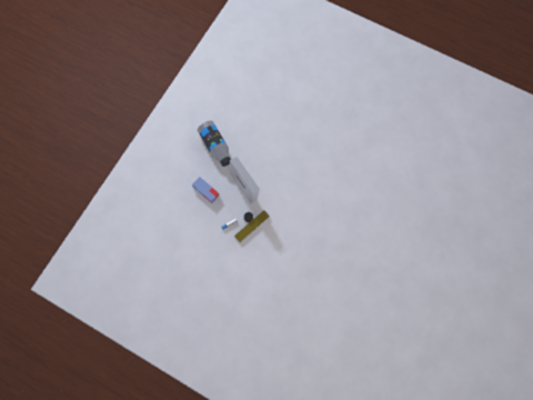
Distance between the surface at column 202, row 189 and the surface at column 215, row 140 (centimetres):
13.3
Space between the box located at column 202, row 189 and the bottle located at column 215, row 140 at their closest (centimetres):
6.0
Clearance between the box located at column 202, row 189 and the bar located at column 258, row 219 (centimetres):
10.4
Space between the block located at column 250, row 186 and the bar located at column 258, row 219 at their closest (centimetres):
3.3
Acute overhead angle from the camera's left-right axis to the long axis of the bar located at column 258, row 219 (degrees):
43
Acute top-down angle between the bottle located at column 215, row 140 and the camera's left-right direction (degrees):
60
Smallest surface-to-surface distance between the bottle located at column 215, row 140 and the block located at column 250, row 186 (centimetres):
1.9
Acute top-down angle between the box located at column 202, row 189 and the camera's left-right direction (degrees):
40
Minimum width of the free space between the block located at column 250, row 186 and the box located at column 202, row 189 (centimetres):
5.7
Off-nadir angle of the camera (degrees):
17
